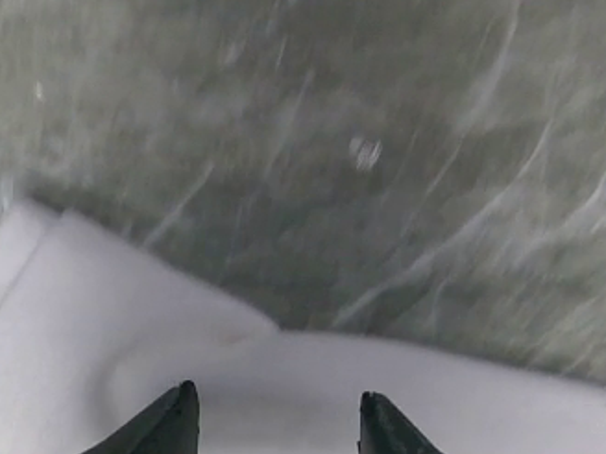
**Work out how far left or right the white cloth at pixel (80, 325) is from the claw. Answer in mm.**
43 mm to the left

**What's the remaining forward stroke to the white cloth at pixel (80, 325), in mm?**
16 mm

